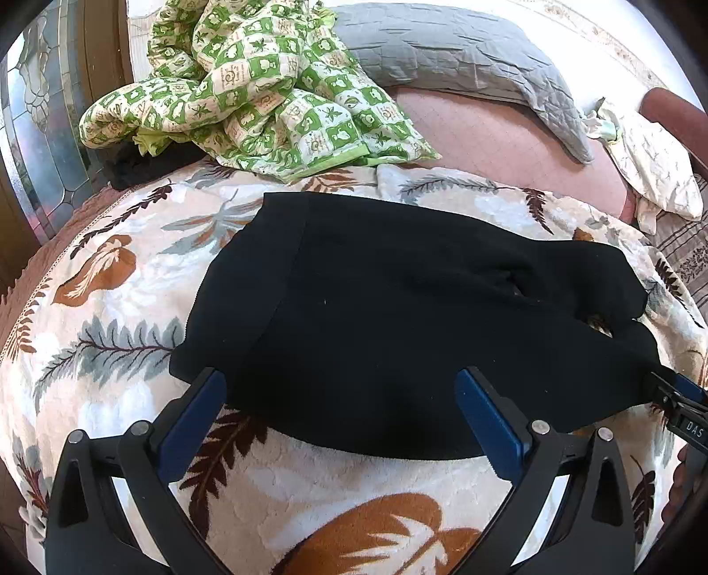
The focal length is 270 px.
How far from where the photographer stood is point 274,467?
0.133 meters

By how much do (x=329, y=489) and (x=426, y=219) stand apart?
0.830ft

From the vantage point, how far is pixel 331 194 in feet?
0.991

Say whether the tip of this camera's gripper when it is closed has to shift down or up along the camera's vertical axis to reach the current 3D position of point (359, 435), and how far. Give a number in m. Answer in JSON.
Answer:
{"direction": "down", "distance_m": 0.051}

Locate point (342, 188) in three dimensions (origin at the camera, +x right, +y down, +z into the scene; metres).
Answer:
(0.002, -0.135, 0.347)

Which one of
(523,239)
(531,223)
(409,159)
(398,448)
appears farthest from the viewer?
(409,159)

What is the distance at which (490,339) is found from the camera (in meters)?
0.176

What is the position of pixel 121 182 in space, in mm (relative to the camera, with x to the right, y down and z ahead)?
(-430, -210, 375)

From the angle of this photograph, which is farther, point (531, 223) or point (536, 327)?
point (531, 223)

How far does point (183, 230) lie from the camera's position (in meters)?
0.289

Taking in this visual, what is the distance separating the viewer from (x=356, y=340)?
7.13 inches

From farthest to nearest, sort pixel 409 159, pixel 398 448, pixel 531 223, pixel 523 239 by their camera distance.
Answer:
pixel 409 159
pixel 531 223
pixel 523 239
pixel 398 448

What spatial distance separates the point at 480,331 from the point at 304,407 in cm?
13.5

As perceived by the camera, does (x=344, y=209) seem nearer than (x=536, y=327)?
No

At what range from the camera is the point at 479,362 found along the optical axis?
16.7 cm

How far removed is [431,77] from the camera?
0.359 m

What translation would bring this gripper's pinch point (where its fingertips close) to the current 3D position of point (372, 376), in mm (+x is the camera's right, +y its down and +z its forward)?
(20, 20, 34)

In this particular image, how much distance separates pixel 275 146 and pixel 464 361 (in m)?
0.408

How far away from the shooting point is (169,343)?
0.596 ft

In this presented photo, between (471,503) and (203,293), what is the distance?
24.3 cm

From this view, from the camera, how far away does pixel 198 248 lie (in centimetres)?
26.3

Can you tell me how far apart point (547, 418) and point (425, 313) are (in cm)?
12.5

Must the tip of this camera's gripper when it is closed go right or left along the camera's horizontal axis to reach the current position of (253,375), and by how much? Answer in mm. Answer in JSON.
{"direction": "left", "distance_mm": 55}

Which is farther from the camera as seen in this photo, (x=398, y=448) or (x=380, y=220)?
(x=380, y=220)

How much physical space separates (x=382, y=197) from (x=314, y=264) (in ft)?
0.530

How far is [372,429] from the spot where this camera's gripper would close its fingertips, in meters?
0.054

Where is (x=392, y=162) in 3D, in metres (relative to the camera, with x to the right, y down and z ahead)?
(0.082, -0.201, 0.392)
